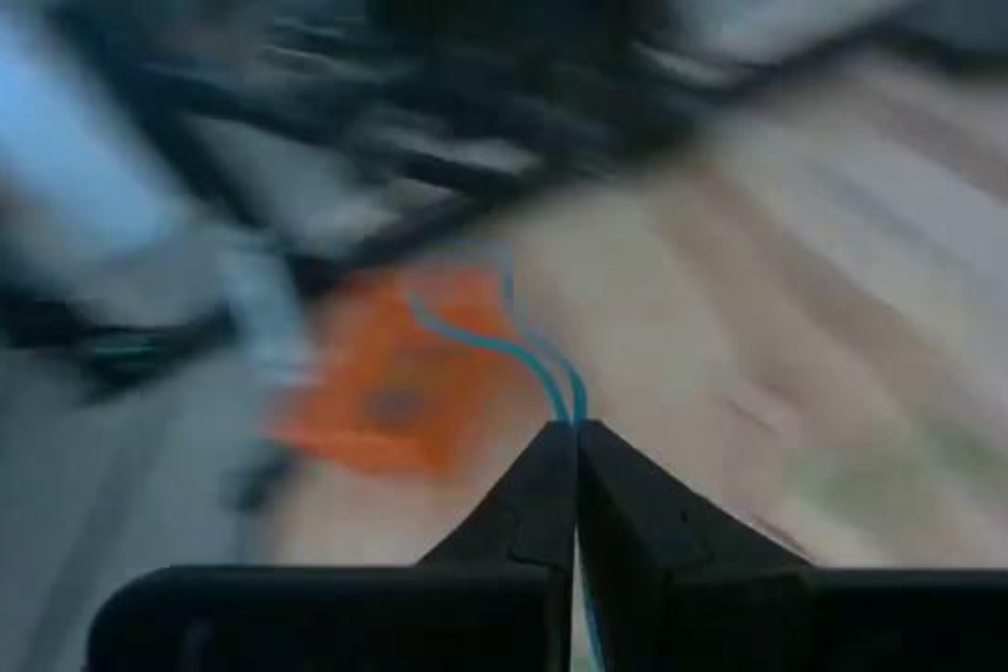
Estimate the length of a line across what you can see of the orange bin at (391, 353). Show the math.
Real size ~ 15.9 cm
Edges: (356, 470), (455, 269)
Size in pixels = sqrt((455 - 356)**2 + (470 - 269)**2) = 224 px
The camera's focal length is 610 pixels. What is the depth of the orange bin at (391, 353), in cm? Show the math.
Distance = focal length * real size / size in pixels = 610 * 15.9 / 224 = 43.3 cm
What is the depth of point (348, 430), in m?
0.351
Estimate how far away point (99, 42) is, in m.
0.451
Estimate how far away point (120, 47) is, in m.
0.455
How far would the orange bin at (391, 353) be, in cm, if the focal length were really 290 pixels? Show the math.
Distance = focal length * real size / size in pixels = 290 * 15.9 / 224 = 20.6 cm
